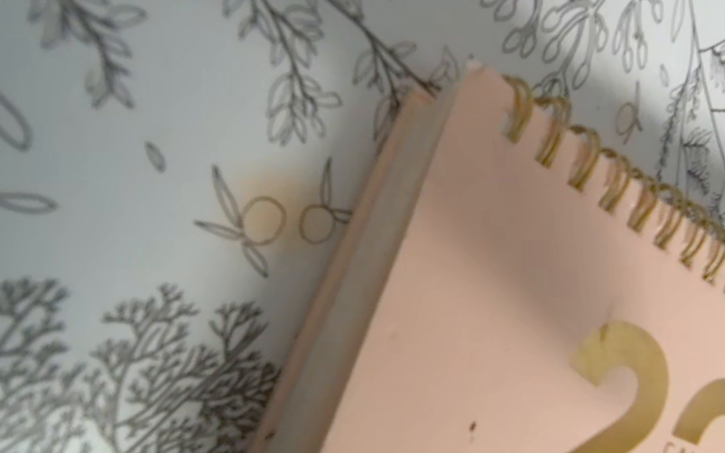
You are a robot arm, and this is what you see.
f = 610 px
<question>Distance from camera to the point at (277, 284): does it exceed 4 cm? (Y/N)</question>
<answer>Y.</answer>
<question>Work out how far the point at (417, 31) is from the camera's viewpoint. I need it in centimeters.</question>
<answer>Its depth is about 9.6 cm.</answer>
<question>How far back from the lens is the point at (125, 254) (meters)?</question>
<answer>Roughly 0.082 m from the viewpoint.</answer>
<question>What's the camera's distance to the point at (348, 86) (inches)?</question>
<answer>About 3.6 in.</answer>
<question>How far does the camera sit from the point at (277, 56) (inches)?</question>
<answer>Close to 3.3 in.</answer>
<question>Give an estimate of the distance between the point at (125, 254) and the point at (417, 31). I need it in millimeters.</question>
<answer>Estimated: 52 mm.</answer>
